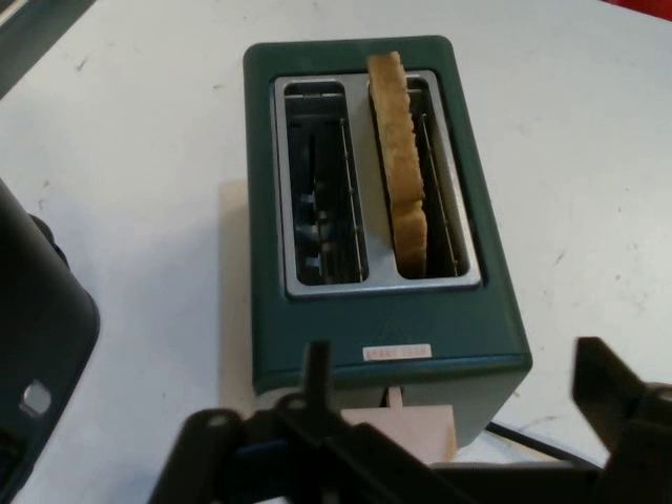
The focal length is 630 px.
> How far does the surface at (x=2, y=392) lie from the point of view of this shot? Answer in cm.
35.2
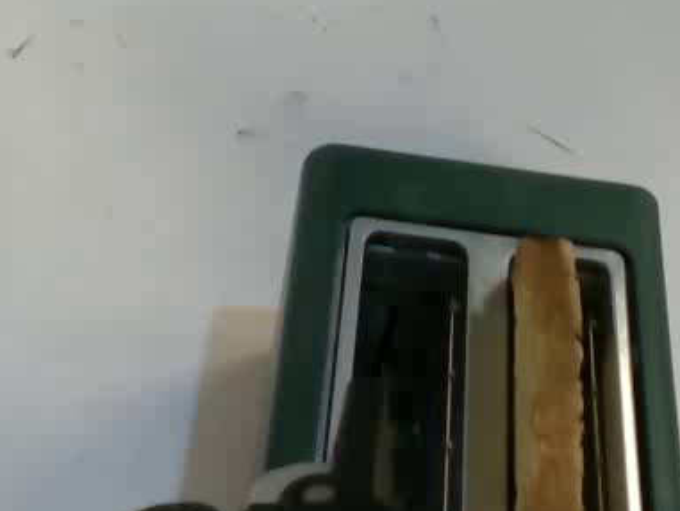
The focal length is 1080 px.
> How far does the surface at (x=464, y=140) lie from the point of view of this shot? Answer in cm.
57.9
